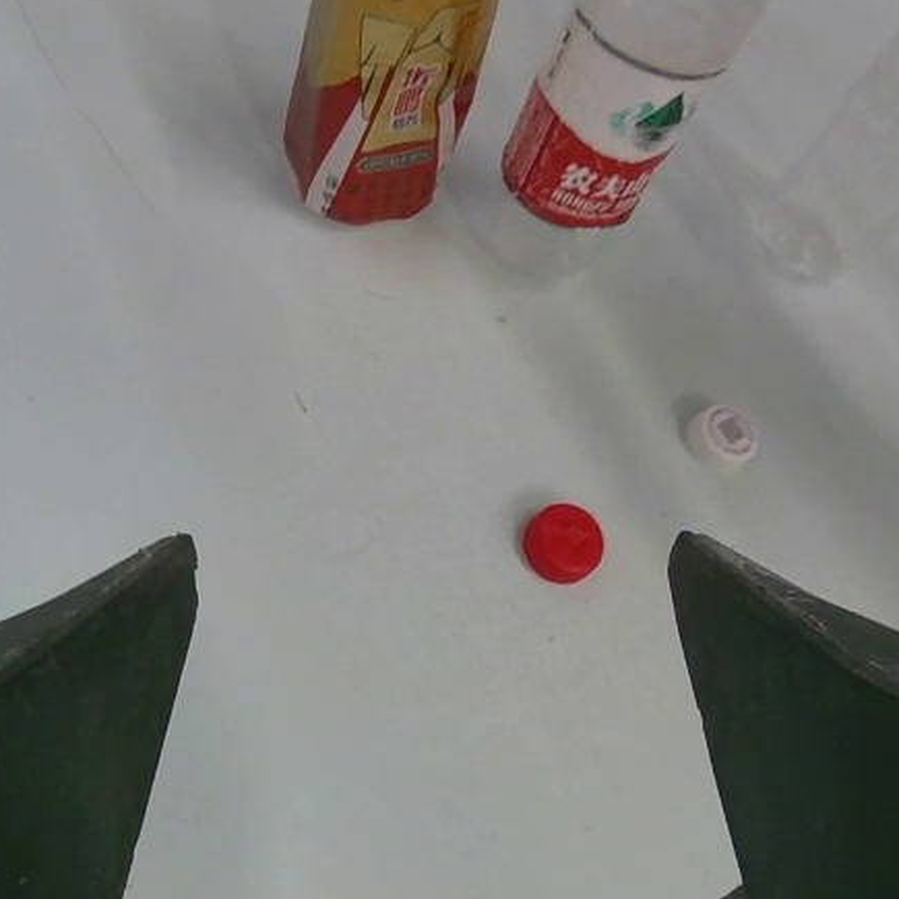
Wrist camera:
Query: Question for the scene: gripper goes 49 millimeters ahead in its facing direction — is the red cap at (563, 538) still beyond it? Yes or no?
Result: yes
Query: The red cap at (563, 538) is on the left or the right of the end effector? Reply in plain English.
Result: Measured against the claw, the red cap at (563, 538) lies right.
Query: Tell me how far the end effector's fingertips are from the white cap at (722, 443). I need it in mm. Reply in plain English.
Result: Straight-line range from the fingertips to the white cap at (722, 443): 249 millimeters.
